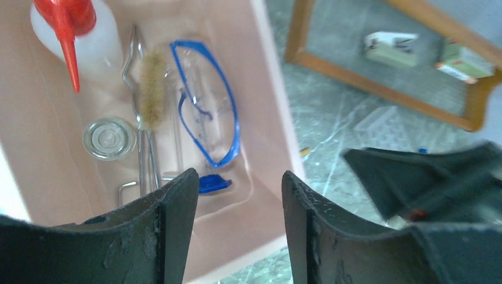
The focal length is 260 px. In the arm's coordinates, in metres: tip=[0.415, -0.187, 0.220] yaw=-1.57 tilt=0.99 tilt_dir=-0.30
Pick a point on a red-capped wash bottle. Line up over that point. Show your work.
Red-capped wash bottle: pixel (74, 23)
Spot straight below the gripper: (182, 161)
Gap right in the image ≈ -0.098 m
Gap up in the image ≈ 0.099 m
Image right, in the arm's axes = (cos(yaw), sin(yaw)) = (cos(-1.57), sin(-1.57)) = (0.001, -1.000)
Image up, in the arm's axes = (-sin(yaw), cos(yaw)) = (1.000, 0.001)
Move = gap right · image right + gap up · image up = -0.098 · (0.001, -1.000) + 0.099 · (1.000, 0.001) = (0.099, 0.098) m
New position = tip + move = (0.415, -0.187) + (0.099, 0.098) = (0.514, -0.089) m
Length of the move = √(0.099² + 0.098²) = 0.139 m
Already lined up (within 0.02 m)? 0.139 ≥ 0.02, so no
